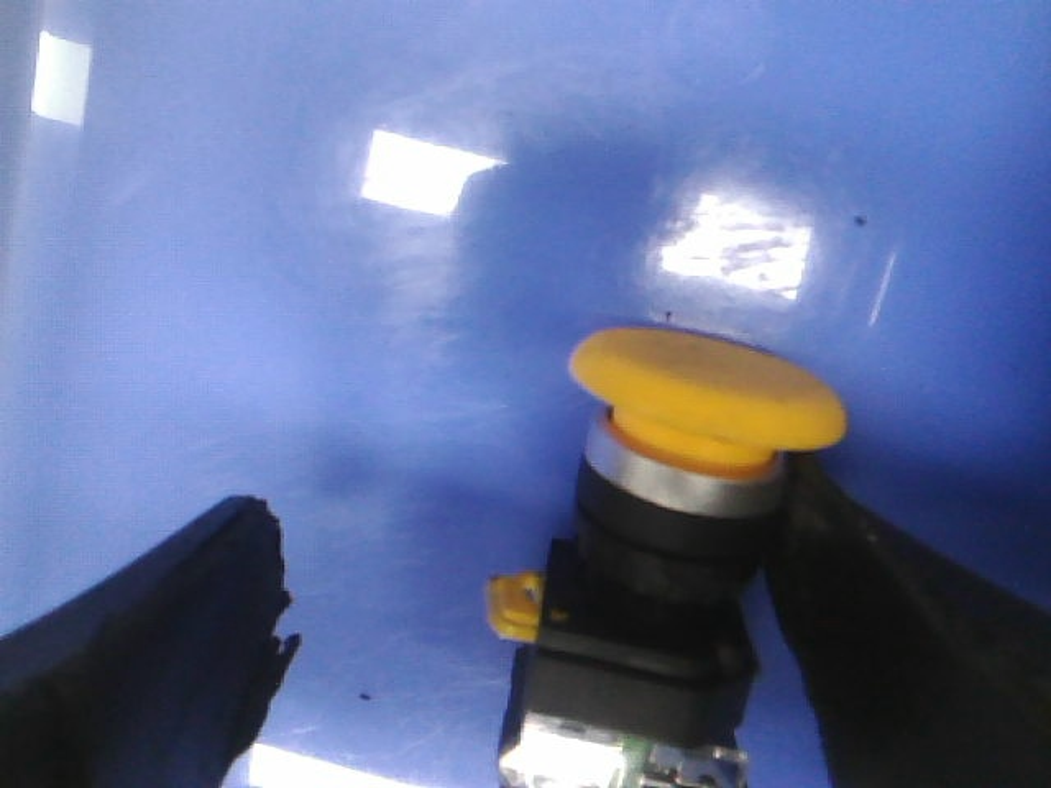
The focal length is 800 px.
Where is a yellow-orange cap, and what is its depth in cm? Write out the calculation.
Location: (702, 403)
Endpoints: (572, 374), (841, 436)
Apparent size = sqrt((841 - 572)^2 + (436 - 374)^2) = 276 px
True size ≈ 3.8 cm
Depth = focal length * true size / apparent size = 800 * 3.8 / 276 = 11.0 cm
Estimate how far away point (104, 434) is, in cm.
14.1
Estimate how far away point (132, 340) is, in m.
0.137
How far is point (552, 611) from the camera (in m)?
0.112
